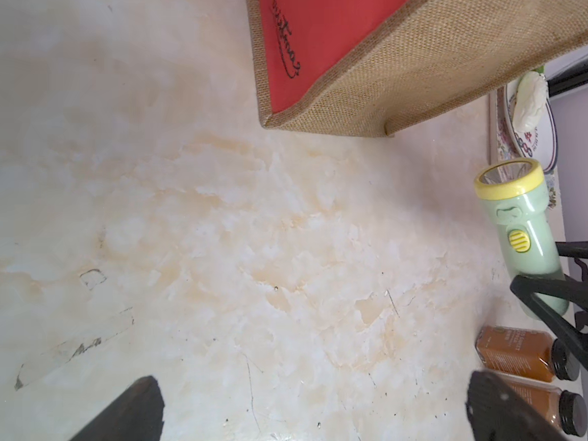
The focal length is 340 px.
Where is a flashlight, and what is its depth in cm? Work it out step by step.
Location: (510, 184)
Edge pixels: (504, 161), (534, 275)
Size in pixels = √((534 - 504)² + (275 - 161)²) = 118 px
Physical size ≈ 8.5 cm
Distance = focal length · physical size / size in pixels = 340 · 8.5 / 118 = 24.5 cm
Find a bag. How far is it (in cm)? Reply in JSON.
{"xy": [405, 9], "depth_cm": 19.9}
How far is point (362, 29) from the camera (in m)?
0.228
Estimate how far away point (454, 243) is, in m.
0.481
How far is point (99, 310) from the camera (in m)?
0.234
